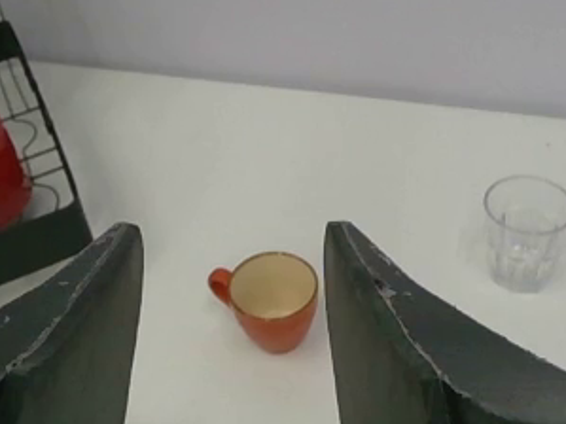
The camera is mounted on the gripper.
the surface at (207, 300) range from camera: 60 centimetres
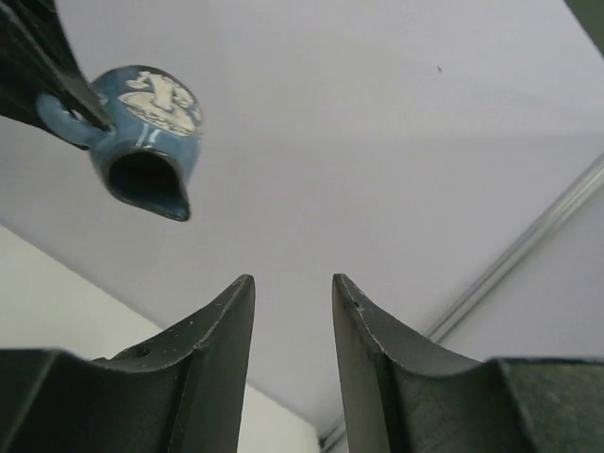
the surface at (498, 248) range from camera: 74 centimetres
